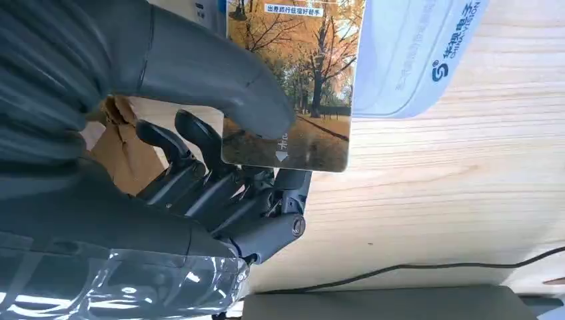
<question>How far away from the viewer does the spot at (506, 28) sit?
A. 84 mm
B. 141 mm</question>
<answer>B</answer>
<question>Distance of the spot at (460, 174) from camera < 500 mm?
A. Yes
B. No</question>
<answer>A</answer>
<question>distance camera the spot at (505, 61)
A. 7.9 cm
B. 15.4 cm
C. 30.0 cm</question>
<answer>B</answer>
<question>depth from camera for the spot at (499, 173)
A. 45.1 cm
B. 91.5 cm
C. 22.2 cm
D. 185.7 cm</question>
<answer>C</answer>
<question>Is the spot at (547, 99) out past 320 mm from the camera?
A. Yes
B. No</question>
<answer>B</answer>
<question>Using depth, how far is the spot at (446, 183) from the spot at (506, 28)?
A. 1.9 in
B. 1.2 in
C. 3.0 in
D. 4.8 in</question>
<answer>D</answer>
